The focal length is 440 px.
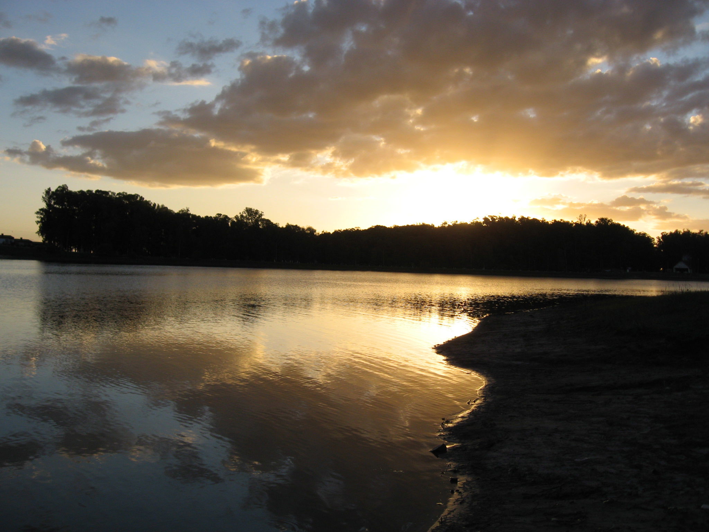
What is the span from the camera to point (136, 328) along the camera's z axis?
68.4 feet

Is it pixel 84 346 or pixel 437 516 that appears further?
pixel 84 346

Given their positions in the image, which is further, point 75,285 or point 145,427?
point 75,285

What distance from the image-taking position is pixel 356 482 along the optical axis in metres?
7.21

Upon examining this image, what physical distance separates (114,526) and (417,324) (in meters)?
21.9

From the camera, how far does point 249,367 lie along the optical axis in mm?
14492

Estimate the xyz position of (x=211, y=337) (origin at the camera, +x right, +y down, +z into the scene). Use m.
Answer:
(-6.24, 3.11, 19.36)

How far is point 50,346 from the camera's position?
53.4ft

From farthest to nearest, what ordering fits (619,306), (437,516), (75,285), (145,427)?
(75,285) → (619,306) → (145,427) → (437,516)

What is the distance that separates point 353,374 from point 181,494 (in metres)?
7.98

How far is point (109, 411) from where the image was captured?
10.0m

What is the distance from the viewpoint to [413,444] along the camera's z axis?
884cm

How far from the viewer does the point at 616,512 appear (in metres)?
5.46

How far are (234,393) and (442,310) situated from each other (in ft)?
82.7

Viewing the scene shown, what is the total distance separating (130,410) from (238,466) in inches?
159

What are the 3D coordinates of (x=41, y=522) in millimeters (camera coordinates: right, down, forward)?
(-4137, 3387, 5879)

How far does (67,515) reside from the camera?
606cm

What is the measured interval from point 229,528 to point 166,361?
1000cm

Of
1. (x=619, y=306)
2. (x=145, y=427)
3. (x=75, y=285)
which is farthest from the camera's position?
(x=75, y=285)

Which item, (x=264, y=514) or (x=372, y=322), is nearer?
(x=264, y=514)

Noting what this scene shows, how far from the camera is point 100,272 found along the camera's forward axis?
223 ft

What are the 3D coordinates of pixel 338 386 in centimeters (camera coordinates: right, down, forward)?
(-47, 346, 1275)

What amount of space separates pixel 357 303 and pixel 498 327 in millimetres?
15149
